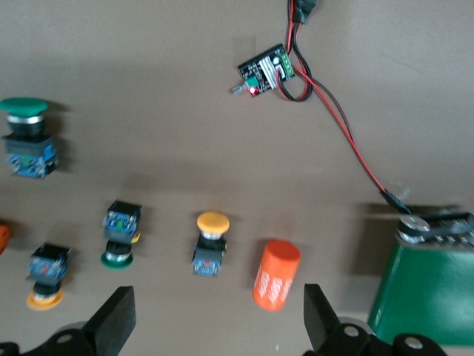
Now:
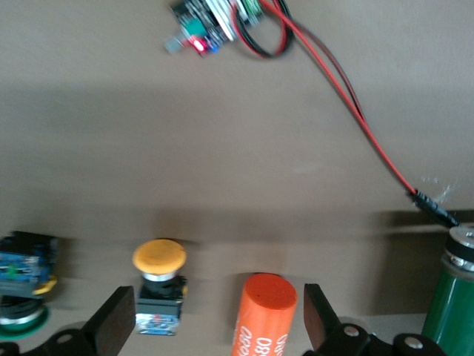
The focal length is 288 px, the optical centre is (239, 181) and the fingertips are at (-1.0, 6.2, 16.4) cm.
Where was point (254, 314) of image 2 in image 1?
[272, 263]
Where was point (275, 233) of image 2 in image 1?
[289, 213]
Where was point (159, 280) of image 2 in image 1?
[211, 239]
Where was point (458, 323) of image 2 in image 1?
[400, 278]
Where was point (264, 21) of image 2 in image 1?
[294, 78]
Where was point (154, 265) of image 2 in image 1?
[210, 226]
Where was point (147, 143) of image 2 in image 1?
[211, 148]
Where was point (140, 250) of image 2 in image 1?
[201, 216]
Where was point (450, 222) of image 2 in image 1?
[407, 212]
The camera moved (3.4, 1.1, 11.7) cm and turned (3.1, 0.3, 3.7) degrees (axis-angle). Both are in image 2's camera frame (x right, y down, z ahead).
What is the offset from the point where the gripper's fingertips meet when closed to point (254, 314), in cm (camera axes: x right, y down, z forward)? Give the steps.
Same point in image 1: (272, 263)
Lens distortion: small
Corrected for the turn = (272, 263) rotated by (-3.1, -0.3, -3.7) degrees = (277, 278)
Disparity in y = 278 - 314 = -36 px
Pixels from centre = 278 - 181 = 97 px
Depth = (focal length * move down - pixels from centre * move ahead) / disparity = (288 * 1.1 - 97 * 11.7) / (-36) = (316.8 - 1134.9) / (-36) = -818.1 / (-36) = 22.7 cm
Right of the camera = (x - centre x) * depth / focal length = (254 - 239) * 22.7 / 288 = 1.2 cm
Down from the camera = (y - centre y) * depth / focal length = (314 - 181) * 22.7 / 288 = 10.5 cm
Offset = (right, down, depth) - fingertips = (1.2, 10.5, 22.7) - (-1.0, 6.2, 16.4) = (2.2, 4.3, 6.3) cm
If I closed now, would that point be between the fingertips? no
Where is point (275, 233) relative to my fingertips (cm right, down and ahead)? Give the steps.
Same point in image 1: (289, 213)
Lens distortion: small
Corrected for the turn = (289, 213) rotated by (-3.1, -0.3, -3.7) degrees = (290, 226)
Disparity in x = 290 - 275 = 15 px
Pixels from centre = 290 - 239 = 51 px
Depth = (focal length * move right - pixels from centre * move ahead) / disparity = (288 * 3.4 - 51 * 11.7) / 15 = (979.2 - 596.7) / 15 = 382.5 / 15 = 25.5 cm
Right of the camera = (x - centre x) * depth / focal length = (275 - 239) * 25.5 / 288 = 3.2 cm
Down from the camera = (y - centre y) * depth / focal length = (233 - 181) * 25.5 / 288 = 4.6 cm
Offset = (right, down, depth) - fingertips = (3.2, 4.6, 25.5) - (-1.0, 6.2, 16.4) = (4.2, -1.6, 9.1) cm
If I closed now, would that point be between the fingertips? no
